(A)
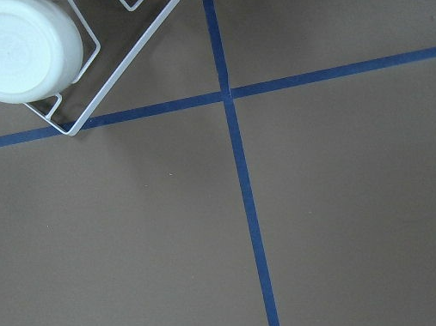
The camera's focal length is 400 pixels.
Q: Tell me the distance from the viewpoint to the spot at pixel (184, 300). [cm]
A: approx. 37.5 centimetres
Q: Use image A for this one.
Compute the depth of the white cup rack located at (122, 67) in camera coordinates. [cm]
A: approx. 38.3 centimetres
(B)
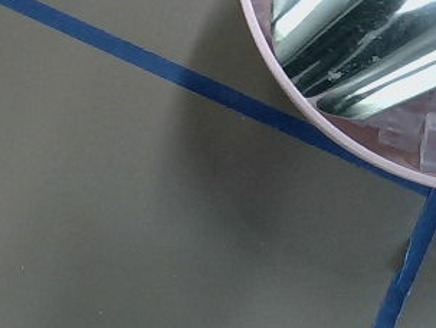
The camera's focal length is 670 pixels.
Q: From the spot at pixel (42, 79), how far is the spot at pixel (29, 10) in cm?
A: approx. 3.8 centimetres
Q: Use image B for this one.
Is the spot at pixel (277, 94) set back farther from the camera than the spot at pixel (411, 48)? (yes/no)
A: yes
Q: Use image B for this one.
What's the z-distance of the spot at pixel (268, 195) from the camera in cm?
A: approx. 34.3 centimetres
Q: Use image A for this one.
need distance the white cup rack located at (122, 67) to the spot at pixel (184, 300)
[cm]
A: approx. 22.9 centimetres
